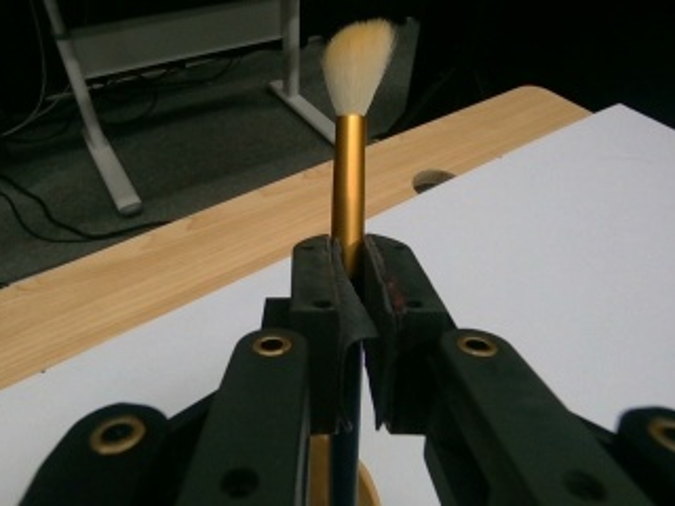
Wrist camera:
the surface at <110, 279> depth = 33.5 cm.
farther one between the brush at <346, 180> and the surface at <488, 76> = The surface at <488, 76>.
camera depth of the surface at <70, 338> = 29.8 cm.
the surface at <475, 296>-the surface at <294, 144> closer to camera = The surface at <475, 296>.
straight-line distance the surface at <475, 296> to the brush at <346, 180> = 23.3 cm.
range delta the surface at <102, 45> minus the surface at <616, 133> = 84.7 cm.
